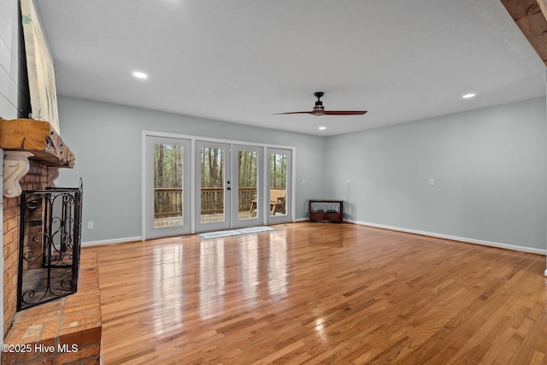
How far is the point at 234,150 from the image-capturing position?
6.03m

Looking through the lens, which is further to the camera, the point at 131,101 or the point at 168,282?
the point at 131,101

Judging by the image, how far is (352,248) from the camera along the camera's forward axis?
4410 millimetres

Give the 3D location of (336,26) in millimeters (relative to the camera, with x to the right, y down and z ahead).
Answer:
(544, -1348, 2277)

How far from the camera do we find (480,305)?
7.89 ft

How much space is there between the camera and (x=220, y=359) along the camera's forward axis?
65.5 inches

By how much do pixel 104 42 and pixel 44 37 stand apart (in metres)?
0.46

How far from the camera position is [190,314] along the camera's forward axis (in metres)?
2.21

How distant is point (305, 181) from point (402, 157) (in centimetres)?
254

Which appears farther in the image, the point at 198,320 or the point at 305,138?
the point at 305,138

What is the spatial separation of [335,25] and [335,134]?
5.26 m

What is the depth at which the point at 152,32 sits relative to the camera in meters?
2.39

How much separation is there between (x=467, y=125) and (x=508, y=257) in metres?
2.38

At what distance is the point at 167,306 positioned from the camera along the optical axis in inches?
93.0

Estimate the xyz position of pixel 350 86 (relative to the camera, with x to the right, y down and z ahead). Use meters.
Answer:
(1.09, -1.35, 3.71)

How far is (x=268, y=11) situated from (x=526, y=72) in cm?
329

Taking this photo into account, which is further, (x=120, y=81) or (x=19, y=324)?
(x=120, y=81)

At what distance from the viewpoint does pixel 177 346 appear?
179cm

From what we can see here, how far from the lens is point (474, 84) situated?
11.7 feet

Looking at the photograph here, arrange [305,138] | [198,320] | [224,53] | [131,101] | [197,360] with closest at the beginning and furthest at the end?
[197,360] → [198,320] → [224,53] → [131,101] → [305,138]

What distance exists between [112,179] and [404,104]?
205 inches

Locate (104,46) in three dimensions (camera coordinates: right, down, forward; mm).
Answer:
(-1697, -1366, 2643)

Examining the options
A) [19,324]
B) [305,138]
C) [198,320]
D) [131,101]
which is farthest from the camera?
[305,138]
